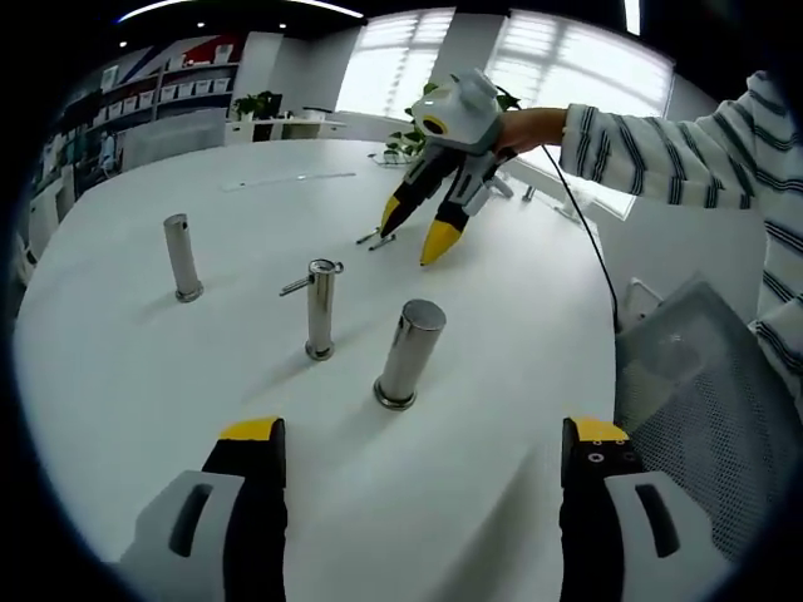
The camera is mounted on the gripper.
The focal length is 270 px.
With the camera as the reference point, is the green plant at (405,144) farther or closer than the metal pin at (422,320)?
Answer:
Farther
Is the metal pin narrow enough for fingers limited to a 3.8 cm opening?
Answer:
Yes
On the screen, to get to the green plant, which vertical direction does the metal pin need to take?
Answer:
Up
